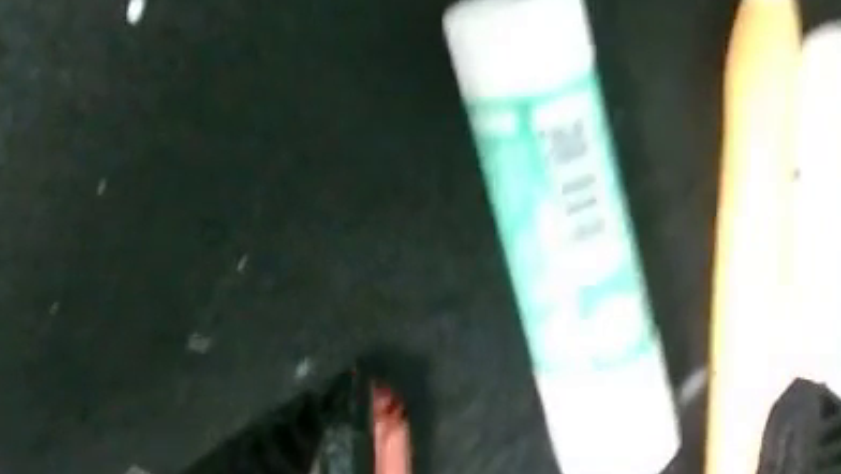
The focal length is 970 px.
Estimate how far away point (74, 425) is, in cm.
17.6
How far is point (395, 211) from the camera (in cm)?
17.4
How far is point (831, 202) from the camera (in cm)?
18.2
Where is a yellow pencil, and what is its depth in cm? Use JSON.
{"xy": [751, 357], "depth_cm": 18.4}
